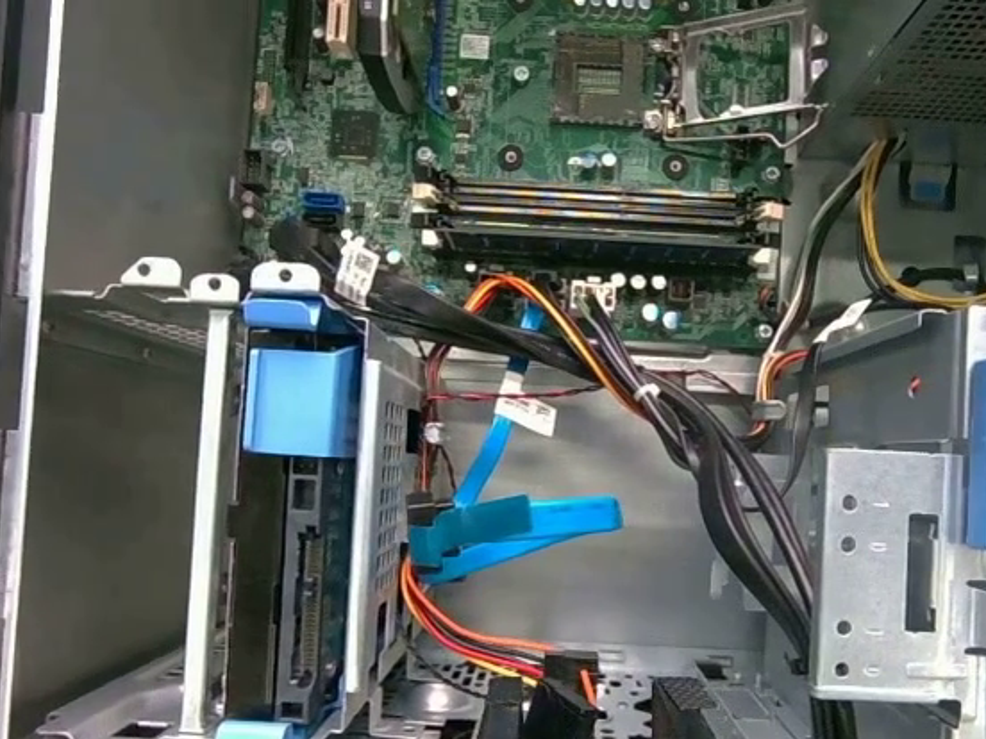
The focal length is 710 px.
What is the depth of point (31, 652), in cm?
19.3
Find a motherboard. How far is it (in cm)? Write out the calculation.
Pixel: (511, 156)
Edge pixels: (242, 174), (786, 174)
Size in the image = 786 − 242 = 544 px
Real size ≈ 24.5 cm
Depth = focal length × real size ÷ size in the image = 710 × 24.5 ÷ 544 = 32.0 cm
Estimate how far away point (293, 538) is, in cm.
18.0
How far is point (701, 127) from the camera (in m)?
0.32
